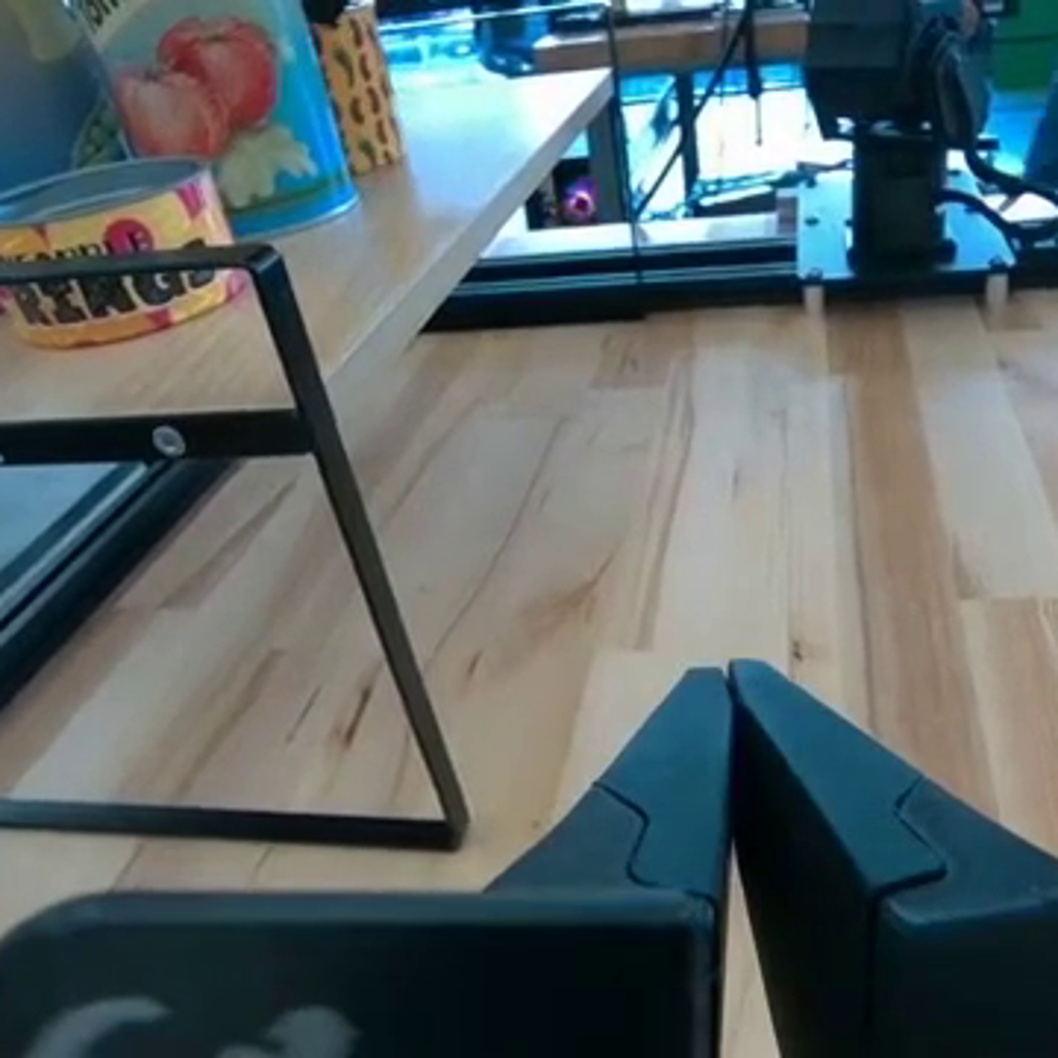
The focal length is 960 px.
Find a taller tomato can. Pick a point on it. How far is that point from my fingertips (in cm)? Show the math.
Where the fingertips would meet: pixel (720, 705), depth ≈ 11.0 cm
Taller tomato can: pixel (221, 98), depth ≈ 28.9 cm
Forward = object depth − fingertip depth = 28.9 − 11.0 = 17.9 cm
Right of the fingertips ≈ -13.5 cm
Down from the fingertips ≈ -15.4 cm
Distance = √(forward² + right² + down²) = √(17.9² + (-13.5)² + (-15.4)²) = 27.2 cm
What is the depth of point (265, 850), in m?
0.291
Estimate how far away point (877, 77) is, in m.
0.506
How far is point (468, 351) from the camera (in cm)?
58.8
